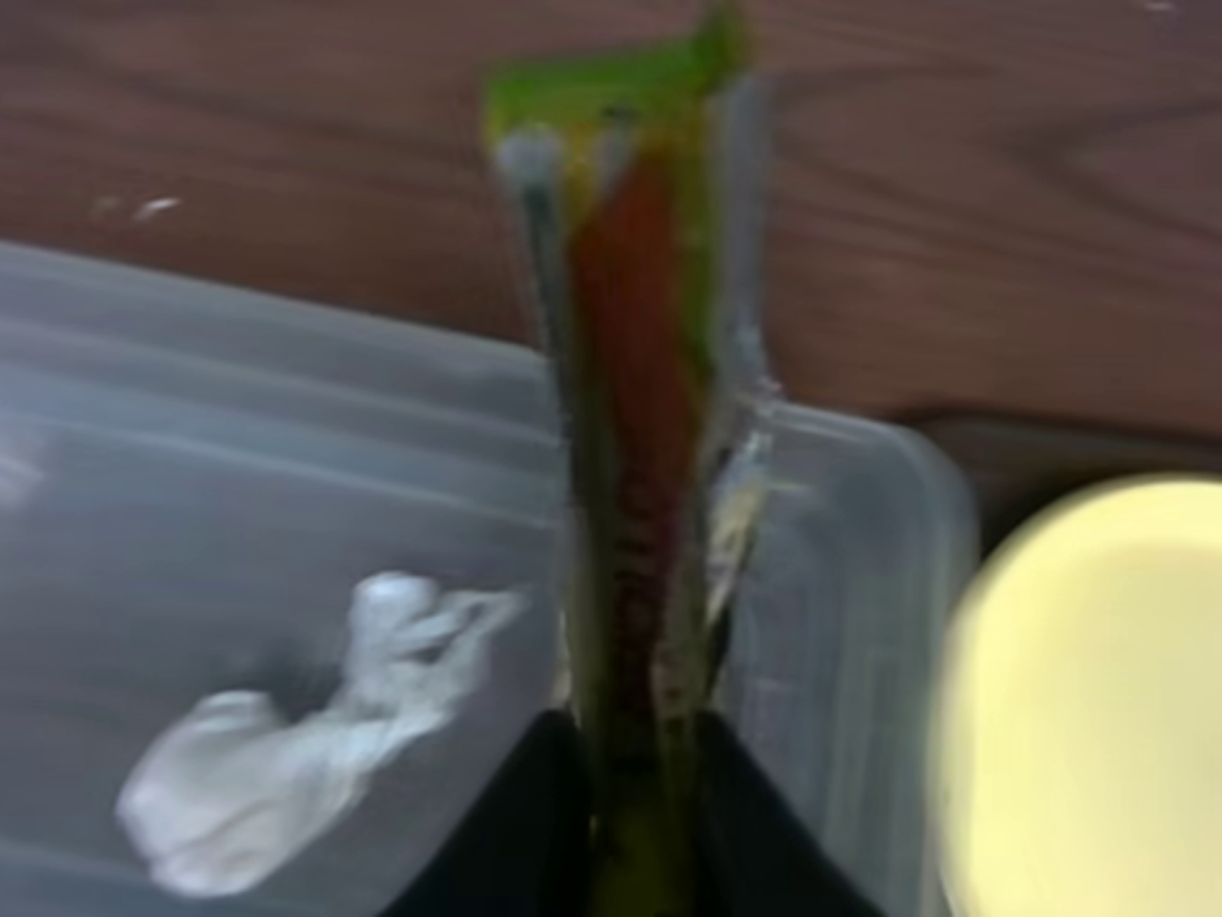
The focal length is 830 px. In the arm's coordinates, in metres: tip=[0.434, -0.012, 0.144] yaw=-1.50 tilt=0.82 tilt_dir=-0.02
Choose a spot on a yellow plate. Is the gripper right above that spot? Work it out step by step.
Yellow plate: at (1182, 742)
Going straight down, the gripper lands at: (565, 761)
Error right in the picture ≈ 0.186 m
Error up in the picture ≈ 0.006 m
Picture right, in the arm's axes = (cos(yaw), sin(yaw)) = (cos(-1.50), sin(-1.50)) = (0.071, -0.997)
Picture up, in the arm's axes = (-sin(yaw), cos(yaw)) = (0.997, 0.071)
Move = error right × picture right + error up × picture up = 0.186 × (0.071, -0.997) + 0.006 × (0.997, 0.071) = (0.019, -0.185) m
New position = tip + move = (0.434, -0.012) + (0.019, -0.185) = (0.453, -0.197) m
Distance to move = √(0.019² + (-0.185)²) = 0.186 m
Lined up (within 0.02 m)? 0.186 ≥ 0.02, so no
